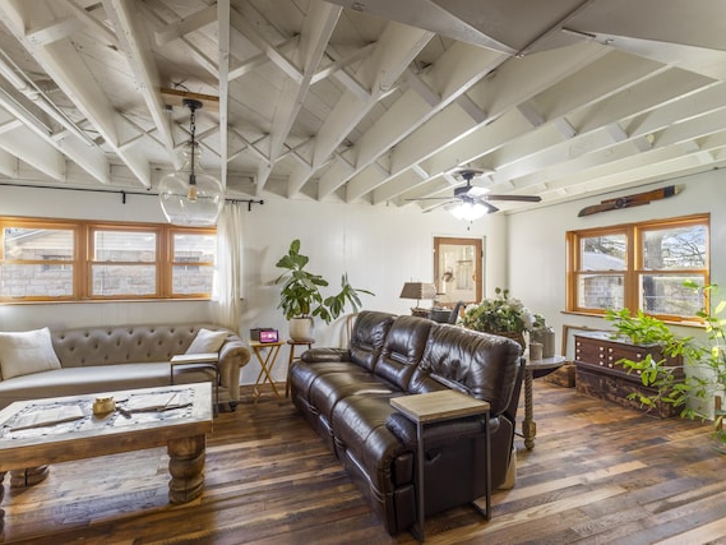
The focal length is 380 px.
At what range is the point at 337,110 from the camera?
9.64 ft

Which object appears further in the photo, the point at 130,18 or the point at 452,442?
the point at 452,442

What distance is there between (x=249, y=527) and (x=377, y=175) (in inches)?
134

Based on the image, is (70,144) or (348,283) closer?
(70,144)

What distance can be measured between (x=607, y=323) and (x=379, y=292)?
118 inches

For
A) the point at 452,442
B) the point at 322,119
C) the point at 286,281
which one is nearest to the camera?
the point at 452,442

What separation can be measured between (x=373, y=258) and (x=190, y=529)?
156 inches

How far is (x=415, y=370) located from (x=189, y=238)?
3.42m

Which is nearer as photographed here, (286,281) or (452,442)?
(452,442)

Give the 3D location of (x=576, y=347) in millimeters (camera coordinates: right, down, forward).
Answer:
(2641, 932, 4652)

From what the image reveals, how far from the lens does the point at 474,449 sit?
2234 mm

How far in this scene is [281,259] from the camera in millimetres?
4904

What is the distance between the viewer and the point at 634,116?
2639 millimetres

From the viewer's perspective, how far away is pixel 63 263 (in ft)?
14.3

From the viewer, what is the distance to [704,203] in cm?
381

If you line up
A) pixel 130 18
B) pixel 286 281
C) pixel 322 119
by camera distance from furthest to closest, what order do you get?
pixel 286 281 > pixel 322 119 > pixel 130 18

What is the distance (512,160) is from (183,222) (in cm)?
289

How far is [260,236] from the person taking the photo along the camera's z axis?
198 inches

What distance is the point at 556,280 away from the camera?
550 centimetres

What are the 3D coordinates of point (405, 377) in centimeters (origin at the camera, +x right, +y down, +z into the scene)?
(35, 85, 310)

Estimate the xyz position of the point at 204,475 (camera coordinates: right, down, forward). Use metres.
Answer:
(-1.10, 1.42, 2.69)

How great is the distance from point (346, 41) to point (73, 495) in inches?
129

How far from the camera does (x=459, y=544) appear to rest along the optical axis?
1993 millimetres
